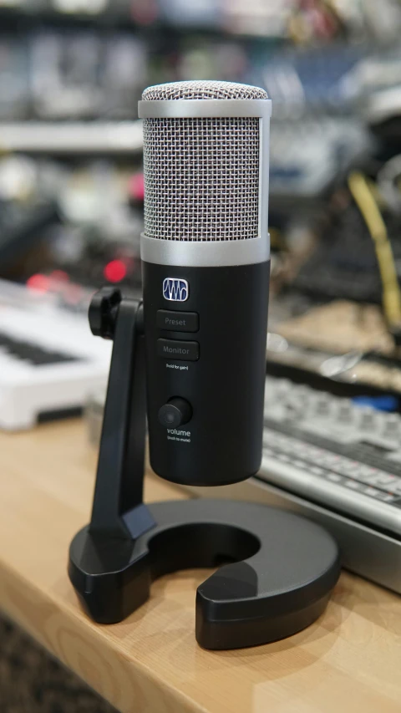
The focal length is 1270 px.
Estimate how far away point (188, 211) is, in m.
0.50
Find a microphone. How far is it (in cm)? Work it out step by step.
Pixel: (205, 278)
Edge pixels: (205, 81), (205, 482)
Span in the image = 482 - 81 = 401 px
Physical span ~ 16.1 cm
Distance = focal length * physical span / span in the image = 1270 * 16.1 / 401 = 51.0 cm
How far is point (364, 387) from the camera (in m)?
0.74
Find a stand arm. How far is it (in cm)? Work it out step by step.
Pixel: (122, 421)
Edge pixels: (117, 291), (122, 537)
Span in the image = sqrt((122 - 117)**2 + (537 - 291)**2) = 246 px
Physical span ~ 11.0 cm
Distance = focal length * physical span / span in the image = 1270 * 11.0 / 246 = 56.8 cm
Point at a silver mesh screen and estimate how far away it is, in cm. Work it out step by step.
Pixel: (202, 169)
Edge pixels: (200, 239), (202, 82)
Span in the image = sqrt((202 - 200)**2 + (239 - 82)**2) = 157 px
Physical span ~ 6.2 cm
Distance = focal length * physical span / span in the image = 1270 * 6.2 / 157 = 50.2 cm
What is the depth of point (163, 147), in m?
0.50
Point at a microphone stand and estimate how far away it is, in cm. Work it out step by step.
Pixel: (186, 531)
Edge pixels: (88, 313), (274, 639)
Span in the image = sqrt((274 - 88)**2 + (639 - 313)**2) = 375 px
Physical span ~ 16.6 cm
Distance = focal length * physical span / span in the image = 1270 * 16.6 / 375 = 56.2 cm
